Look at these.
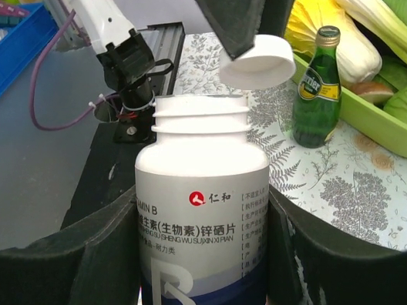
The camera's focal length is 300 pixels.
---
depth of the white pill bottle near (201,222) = 94 millimetres
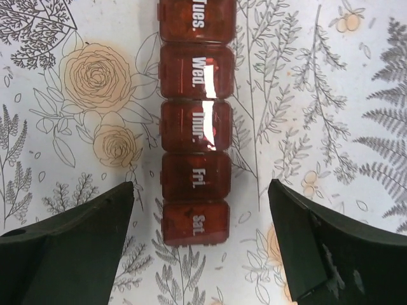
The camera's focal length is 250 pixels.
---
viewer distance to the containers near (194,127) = 134 millimetres
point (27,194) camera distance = 152 millimetres
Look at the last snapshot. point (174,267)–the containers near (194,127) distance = 103 millimetres
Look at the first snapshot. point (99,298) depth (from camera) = 79 millimetres
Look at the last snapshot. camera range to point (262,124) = 164 millimetres
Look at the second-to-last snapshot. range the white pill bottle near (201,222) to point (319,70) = 345 millimetres
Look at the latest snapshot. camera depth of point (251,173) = 169 millimetres
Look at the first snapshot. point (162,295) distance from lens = 101 millimetres
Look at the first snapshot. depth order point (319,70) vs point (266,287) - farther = point (319,70)
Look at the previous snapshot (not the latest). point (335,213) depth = 404 millimetres
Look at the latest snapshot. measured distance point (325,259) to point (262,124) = 99 millimetres
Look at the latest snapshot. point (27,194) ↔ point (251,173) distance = 143 millimetres
